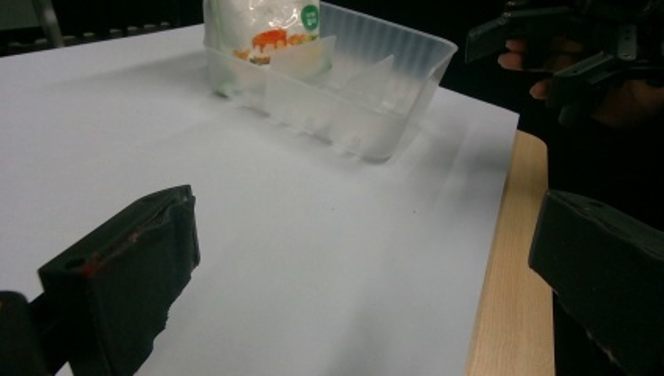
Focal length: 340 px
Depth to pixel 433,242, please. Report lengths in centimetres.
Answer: 24.9
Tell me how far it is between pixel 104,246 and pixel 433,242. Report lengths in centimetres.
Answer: 22.3
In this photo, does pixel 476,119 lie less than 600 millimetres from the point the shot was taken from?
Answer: yes
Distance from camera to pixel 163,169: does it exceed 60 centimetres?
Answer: no
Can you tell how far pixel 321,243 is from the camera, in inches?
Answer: 9.0
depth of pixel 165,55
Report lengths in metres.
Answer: 0.424
